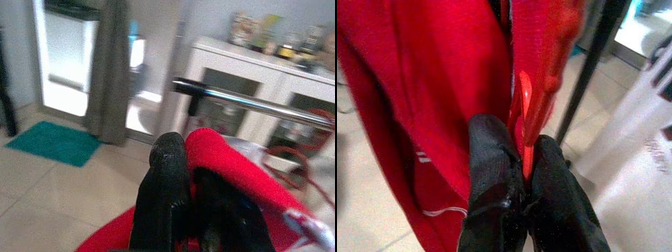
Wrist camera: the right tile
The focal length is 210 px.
- Where along the depth axis is point (652, 122), counting from the camera?
- approx. 338 mm
- Where along the depth axis is point (482, 128), counting from the camera?
- approx. 78 mm
- Where along the depth axis is point (530, 158), counting from the camera?
- approx. 68 mm
- Where along the depth axis is point (525, 171), counting from the camera?
- approx. 67 mm
- Where along the depth axis is point (641, 86), counting from the camera?
- approx. 377 mm
